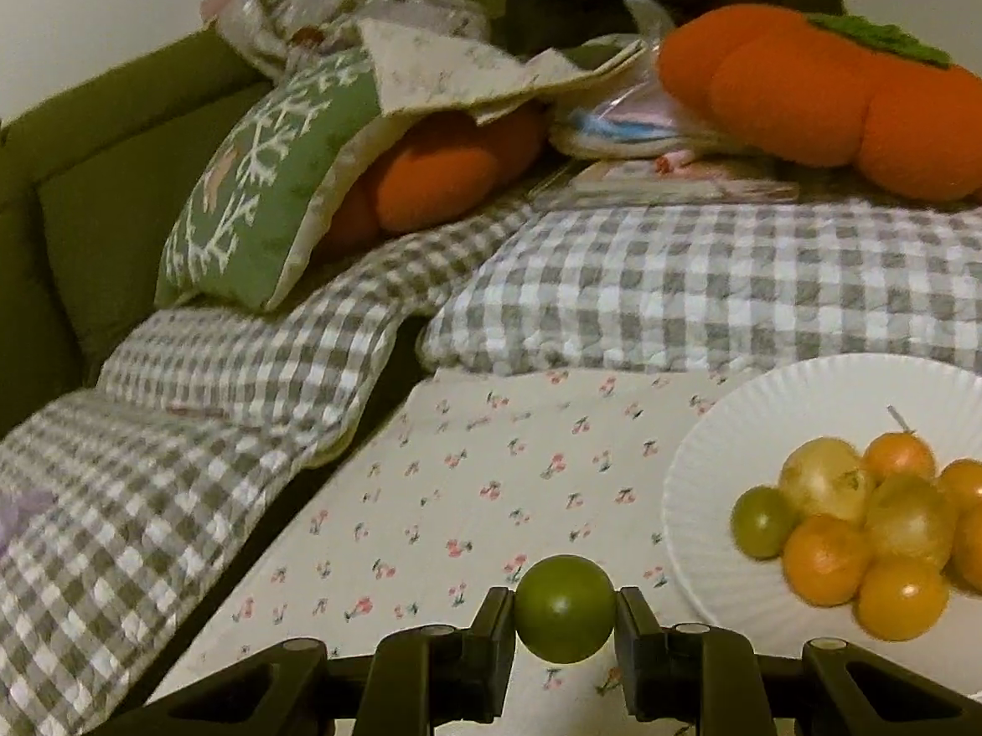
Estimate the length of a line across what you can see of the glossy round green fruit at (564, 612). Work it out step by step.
Real span ≈ 2.5 cm
Edges: (564, 555), (564, 664)
Span in the image = 664 − 555 = 109 px
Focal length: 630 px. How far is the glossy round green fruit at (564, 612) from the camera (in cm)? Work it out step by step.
Distance from the camera = focal length × real span ÷ span in the image = 630 × 2.5 ÷ 109 = 14.4 cm
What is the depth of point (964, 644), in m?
0.198
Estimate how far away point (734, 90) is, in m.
0.403
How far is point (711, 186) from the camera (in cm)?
49.0
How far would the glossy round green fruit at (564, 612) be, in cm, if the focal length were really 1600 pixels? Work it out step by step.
Distance from the camera = focal length × real span ÷ span in the image = 1600 × 2.5 ÷ 109 = 36.7 cm
